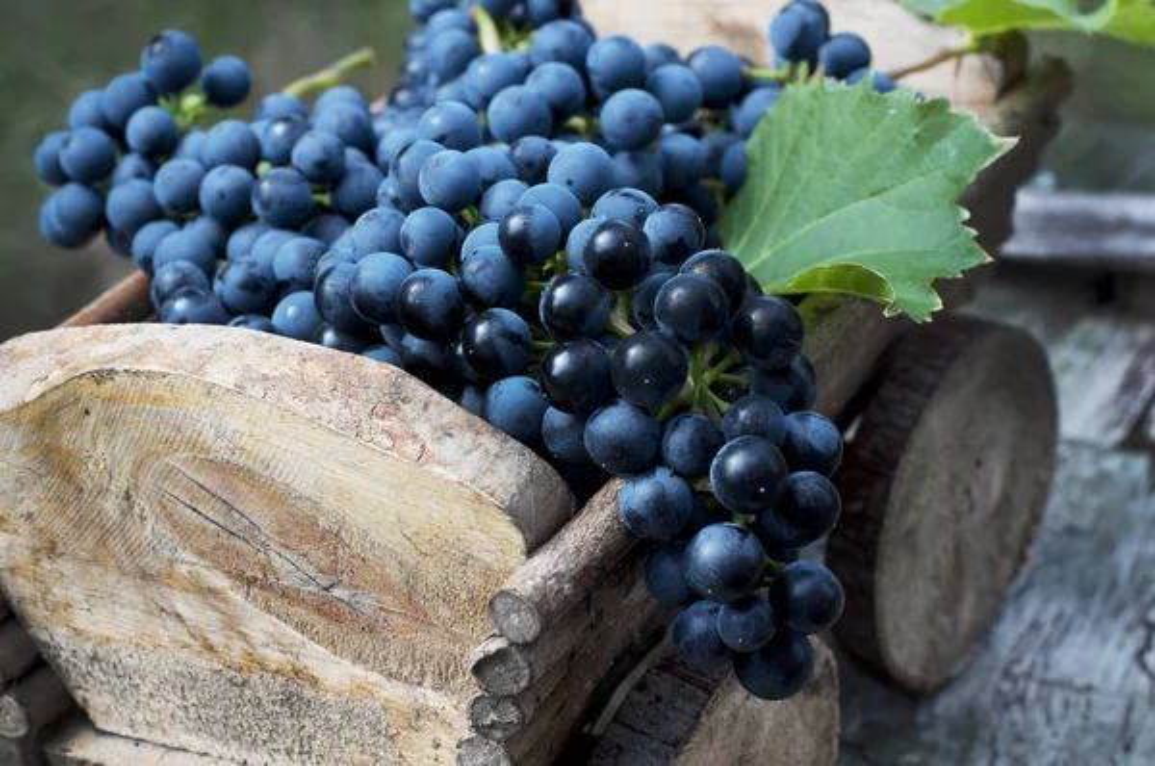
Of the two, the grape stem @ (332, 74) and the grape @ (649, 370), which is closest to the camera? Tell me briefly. Looks like the grape.
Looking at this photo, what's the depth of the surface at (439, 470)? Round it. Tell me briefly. Somewhere near 13 inches.
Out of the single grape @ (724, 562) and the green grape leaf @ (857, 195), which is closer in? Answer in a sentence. The single grape is in front.
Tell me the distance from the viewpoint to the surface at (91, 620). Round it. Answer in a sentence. The surface at (91, 620) sits about 15 inches away.
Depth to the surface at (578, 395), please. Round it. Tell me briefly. Close to 13 inches.
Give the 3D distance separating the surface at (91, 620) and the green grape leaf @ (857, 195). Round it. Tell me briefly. Approximately 7 inches.
